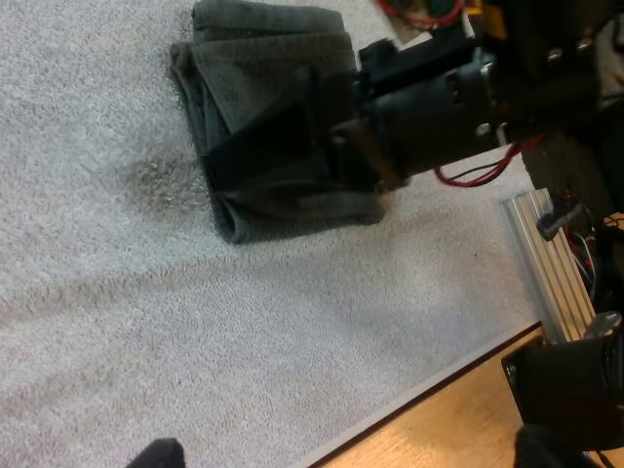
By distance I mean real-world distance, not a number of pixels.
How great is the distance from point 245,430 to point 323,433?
6.5cm

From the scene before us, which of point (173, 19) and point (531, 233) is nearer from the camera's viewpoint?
point (173, 19)

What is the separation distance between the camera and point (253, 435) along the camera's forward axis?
0.361m

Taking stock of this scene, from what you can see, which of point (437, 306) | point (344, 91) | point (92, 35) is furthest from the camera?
point (437, 306)

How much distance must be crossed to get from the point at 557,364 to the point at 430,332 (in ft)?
0.378

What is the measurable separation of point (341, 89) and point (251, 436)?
0.217 meters

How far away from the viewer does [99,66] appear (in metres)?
0.347

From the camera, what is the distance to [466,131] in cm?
25.9

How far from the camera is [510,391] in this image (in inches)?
21.57

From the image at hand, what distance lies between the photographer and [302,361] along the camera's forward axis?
402mm

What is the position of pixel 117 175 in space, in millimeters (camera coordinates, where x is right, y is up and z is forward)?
(-116, 39, 339)

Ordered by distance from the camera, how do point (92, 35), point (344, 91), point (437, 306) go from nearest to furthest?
1. point (344, 91)
2. point (92, 35)
3. point (437, 306)

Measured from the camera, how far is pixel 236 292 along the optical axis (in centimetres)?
37.7

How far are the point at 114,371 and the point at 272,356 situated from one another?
0.342 feet

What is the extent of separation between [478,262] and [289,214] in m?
0.240

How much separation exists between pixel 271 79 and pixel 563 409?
0.353 metres

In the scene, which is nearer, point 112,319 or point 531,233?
point 112,319

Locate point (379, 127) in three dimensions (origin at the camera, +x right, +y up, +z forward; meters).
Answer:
(0.026, 0.052, 0.264)

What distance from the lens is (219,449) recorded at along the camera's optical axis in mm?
343

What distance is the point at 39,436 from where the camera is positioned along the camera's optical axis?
0.929ft

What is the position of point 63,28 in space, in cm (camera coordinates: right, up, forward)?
(-14.6, 12.2, 33.8)

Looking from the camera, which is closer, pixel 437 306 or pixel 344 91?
pixel 344 91

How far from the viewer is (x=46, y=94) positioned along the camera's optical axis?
0.325 m
